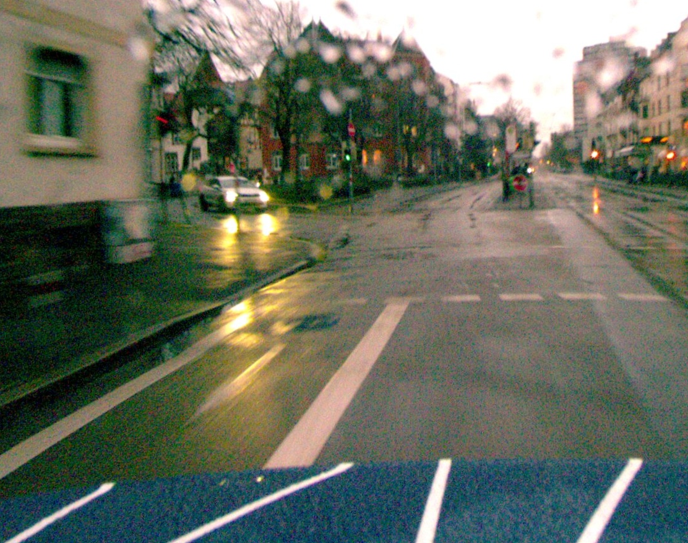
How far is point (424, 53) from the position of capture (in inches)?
2789

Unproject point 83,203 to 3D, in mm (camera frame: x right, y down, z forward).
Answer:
(-4158, -1212, 10251)

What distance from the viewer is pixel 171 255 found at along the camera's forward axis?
486 inches

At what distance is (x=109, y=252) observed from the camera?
10.6 m

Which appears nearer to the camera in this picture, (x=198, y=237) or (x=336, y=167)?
(x=198, y=237)

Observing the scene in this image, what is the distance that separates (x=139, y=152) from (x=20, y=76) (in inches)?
107

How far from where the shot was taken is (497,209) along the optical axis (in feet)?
65.0

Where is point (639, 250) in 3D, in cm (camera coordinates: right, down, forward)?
(547, -33, 961)

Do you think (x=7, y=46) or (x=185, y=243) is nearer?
(x=7, y=46)

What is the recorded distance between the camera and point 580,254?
9.40 m

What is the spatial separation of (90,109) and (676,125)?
71.6 meters

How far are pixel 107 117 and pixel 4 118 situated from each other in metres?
1.97

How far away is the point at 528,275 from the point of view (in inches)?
319

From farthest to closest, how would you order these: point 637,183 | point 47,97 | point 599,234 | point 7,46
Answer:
point 637,183, point 599,234, point 47,97, point 7,46

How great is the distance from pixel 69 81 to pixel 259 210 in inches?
640

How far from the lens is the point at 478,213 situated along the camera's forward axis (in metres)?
19.2

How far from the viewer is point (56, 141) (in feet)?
33.1

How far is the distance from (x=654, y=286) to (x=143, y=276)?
8.25m

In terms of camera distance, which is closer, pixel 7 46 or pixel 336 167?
pixel 7 46

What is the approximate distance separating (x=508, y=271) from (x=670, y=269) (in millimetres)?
2423

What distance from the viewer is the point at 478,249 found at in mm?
11226

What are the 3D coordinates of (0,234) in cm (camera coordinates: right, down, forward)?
(-458, -61, 882)

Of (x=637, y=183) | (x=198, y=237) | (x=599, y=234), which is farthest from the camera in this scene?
(x=637, y=183)
